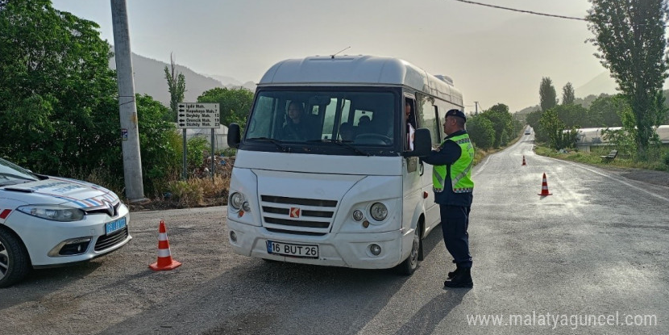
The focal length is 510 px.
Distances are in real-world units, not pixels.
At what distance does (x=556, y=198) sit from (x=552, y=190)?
2098 millimetres

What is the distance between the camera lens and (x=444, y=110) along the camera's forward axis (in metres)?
8.30

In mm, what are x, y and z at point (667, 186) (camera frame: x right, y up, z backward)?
(10488, -607, -16099)

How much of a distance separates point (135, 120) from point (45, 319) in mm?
7807

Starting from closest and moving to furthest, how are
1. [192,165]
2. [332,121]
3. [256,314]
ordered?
[256,314]
[332,121]
[192,165]

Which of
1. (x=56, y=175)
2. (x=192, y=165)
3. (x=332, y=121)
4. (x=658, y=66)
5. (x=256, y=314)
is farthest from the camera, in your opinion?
(x=658, y=66)

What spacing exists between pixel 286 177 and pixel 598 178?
59.7 feet

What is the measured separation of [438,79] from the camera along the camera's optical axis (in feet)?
26.6

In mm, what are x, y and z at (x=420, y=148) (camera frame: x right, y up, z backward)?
(896, 194, -5306)

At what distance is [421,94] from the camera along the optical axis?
21.5 feet

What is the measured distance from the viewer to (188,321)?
4.58 metres

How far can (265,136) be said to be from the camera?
5.78 meters

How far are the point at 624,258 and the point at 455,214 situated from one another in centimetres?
281

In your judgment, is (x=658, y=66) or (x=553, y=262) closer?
(x=553, y=262)

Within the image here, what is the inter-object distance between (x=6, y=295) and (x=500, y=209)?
9663mm

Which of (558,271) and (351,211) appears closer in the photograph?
(351,211)

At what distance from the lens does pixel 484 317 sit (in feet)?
15.4

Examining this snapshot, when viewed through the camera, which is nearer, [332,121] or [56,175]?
[332,121]

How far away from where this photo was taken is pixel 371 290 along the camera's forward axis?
552cm

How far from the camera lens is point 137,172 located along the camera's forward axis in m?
11.9

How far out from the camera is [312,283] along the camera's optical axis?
5729 mm

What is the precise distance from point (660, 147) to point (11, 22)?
112 feet

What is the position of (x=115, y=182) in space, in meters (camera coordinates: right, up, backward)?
(-5.50, -0.38, -12.66)
